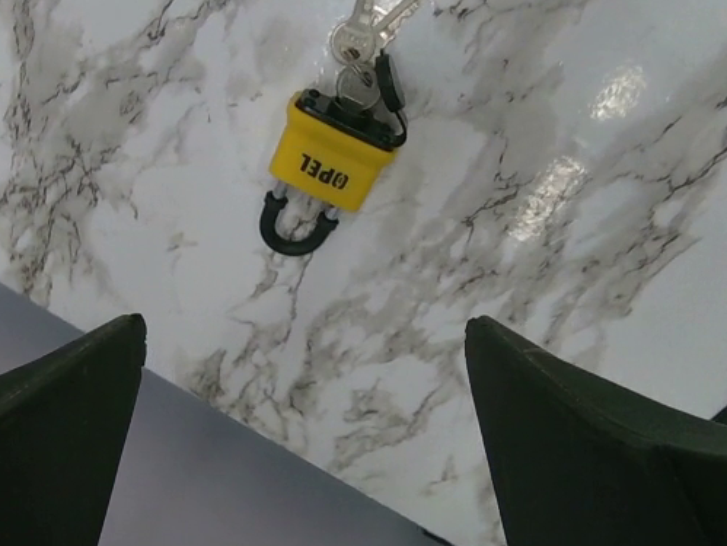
How far is the table located at (617,195) from me, looking through this camera in cm? Answer in JSON.
=> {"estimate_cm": 25.4}
How far is the point at (48,10) from me, looking through this camera in cm? Answer in JSON.
=> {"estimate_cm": 25.2}
How far is the point at (99,482) from me, looking through this camera in cm? Answer in JSON.
=> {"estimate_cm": 11.9}
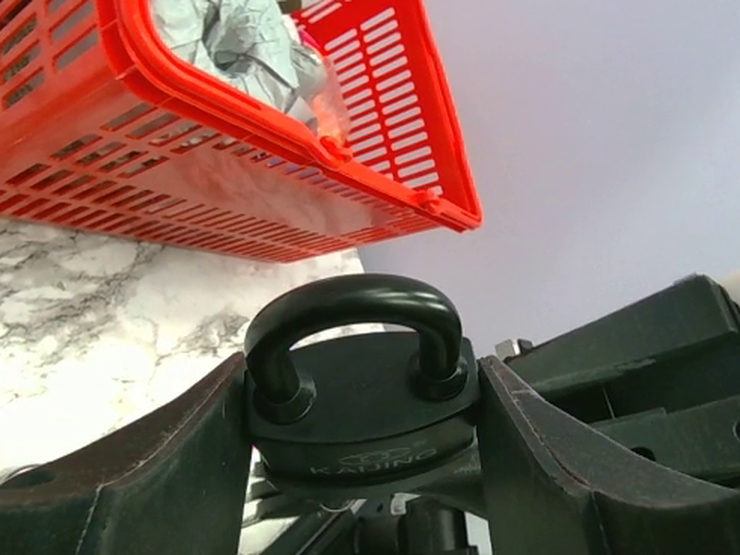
How far is the black padlock located at (359,401) from me, looking through this camera in cm? Answer in JSON.
=> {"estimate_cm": 12.2}
How far is the point at (190,281) from me, looking through this camera in cm? Answer in JSON.
=> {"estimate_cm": 56.9}
How far is the point at (425,272) from me, looking through this camera in cm? Answer in JSON.
=> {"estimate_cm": 89.6}
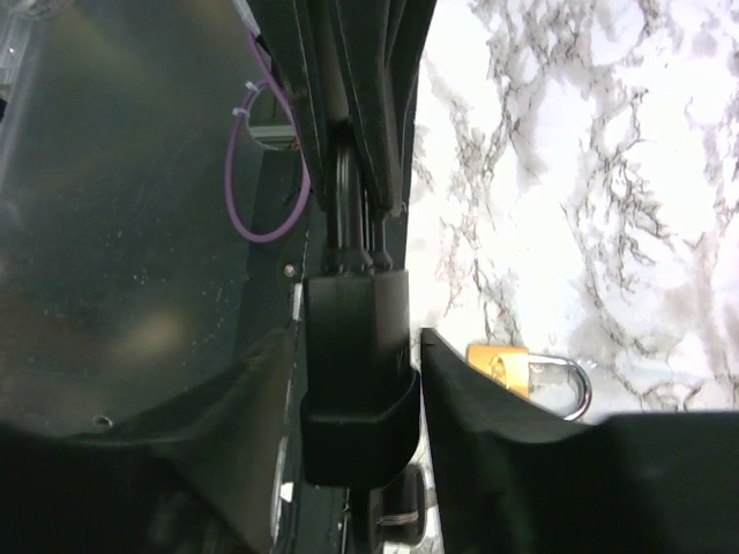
How far is the black lock located at (355,397) from me, looking through this camera in cm? Answer in JSON.
=> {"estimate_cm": 9.8}
How far is the point at (176,132) from me, looking through this camera in cm? Answer in JSON.
=> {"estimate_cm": 52.8}
How far is the point at (271,119) from me, looking through this camera in cm? Answer in JSON.
=> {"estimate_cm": 50.4}
